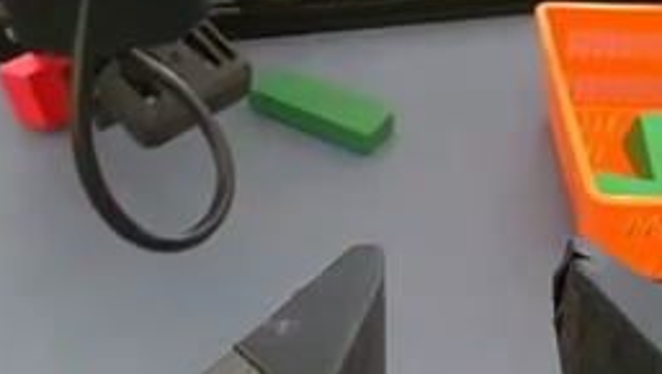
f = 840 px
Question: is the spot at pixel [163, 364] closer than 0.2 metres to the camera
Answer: no

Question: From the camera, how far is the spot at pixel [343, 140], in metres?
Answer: 0.42 metres

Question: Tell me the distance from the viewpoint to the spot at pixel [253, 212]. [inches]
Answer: 15 inches

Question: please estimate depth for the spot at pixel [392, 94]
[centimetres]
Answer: 46 centimetres

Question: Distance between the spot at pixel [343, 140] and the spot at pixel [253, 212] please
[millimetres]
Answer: 63 millimetres

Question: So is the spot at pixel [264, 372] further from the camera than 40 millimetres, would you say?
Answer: yes

